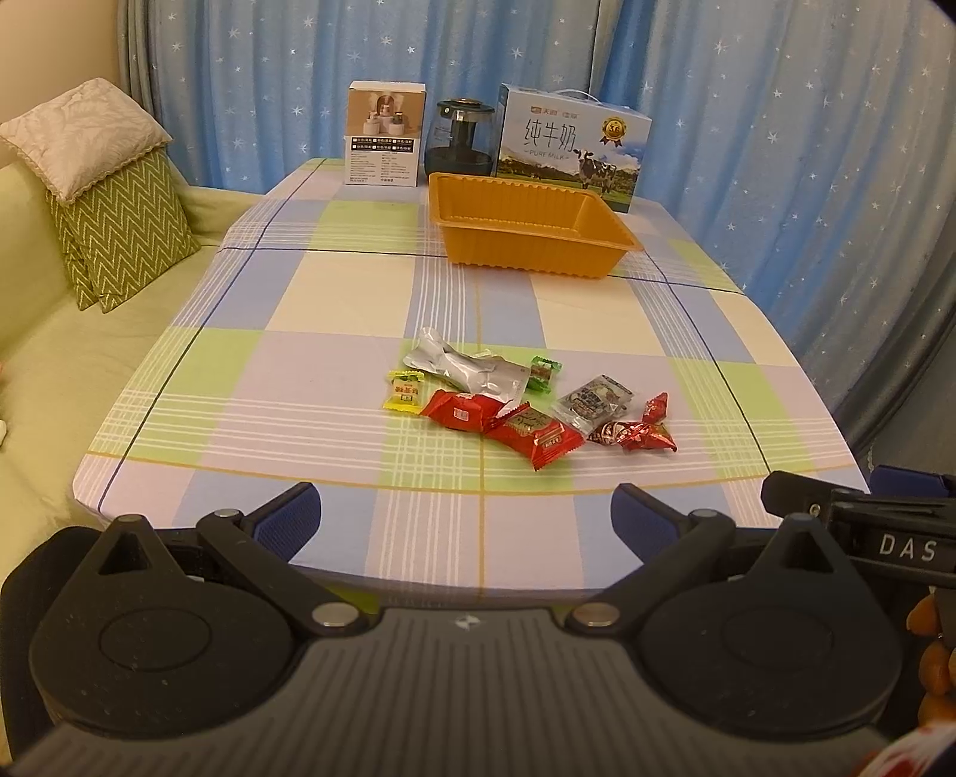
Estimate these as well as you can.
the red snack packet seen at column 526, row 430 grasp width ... 36mm
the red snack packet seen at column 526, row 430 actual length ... 55mm
